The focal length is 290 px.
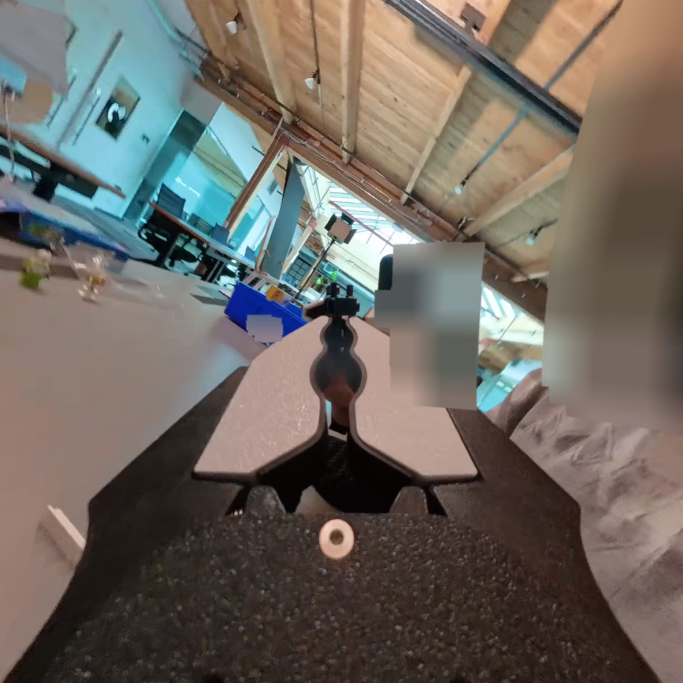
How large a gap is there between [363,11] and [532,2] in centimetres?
159.1

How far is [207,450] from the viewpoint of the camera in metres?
0.067

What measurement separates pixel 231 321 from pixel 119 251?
0.302m

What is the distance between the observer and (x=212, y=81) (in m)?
4.927

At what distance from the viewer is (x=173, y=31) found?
4131 millimetres

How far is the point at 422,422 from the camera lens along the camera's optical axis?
76mm

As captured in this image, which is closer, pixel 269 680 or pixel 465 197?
pixel 269 680

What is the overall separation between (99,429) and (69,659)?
235mm

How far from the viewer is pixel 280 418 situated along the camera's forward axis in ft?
0.249

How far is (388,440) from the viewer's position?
0.071 metres

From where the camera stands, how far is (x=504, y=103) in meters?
2.740

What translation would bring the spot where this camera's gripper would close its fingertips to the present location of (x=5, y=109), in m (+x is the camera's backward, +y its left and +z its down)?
(-0.099, 0.283, -0.188)

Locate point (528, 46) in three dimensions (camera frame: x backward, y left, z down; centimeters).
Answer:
(-223.8, -145.7, -230.1)

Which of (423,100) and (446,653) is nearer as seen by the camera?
(446,653)

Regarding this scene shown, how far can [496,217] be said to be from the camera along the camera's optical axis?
3866 mm

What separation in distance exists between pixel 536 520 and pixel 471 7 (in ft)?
10.678

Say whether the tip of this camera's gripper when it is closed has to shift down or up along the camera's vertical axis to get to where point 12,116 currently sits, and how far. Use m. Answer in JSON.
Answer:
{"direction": "up", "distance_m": 0.192}

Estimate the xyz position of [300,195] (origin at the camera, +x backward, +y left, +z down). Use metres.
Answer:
(-1.334, 0.193, -0.680)

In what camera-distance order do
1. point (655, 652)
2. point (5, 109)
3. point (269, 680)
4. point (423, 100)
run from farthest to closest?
point (423, 100) > point (5, 109) > point (655, 652) > point (269, 680)

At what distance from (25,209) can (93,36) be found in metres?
5.568

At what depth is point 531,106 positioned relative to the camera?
2.177m

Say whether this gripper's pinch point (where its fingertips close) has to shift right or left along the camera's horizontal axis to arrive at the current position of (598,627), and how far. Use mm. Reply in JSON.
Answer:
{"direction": "right", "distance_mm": 40}

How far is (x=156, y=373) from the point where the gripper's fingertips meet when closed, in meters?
0.286

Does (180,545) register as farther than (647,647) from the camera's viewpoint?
No

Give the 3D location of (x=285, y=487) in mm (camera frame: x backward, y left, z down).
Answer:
(-68, 13, 35)

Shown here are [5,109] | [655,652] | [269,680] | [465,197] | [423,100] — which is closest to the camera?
[269,680]
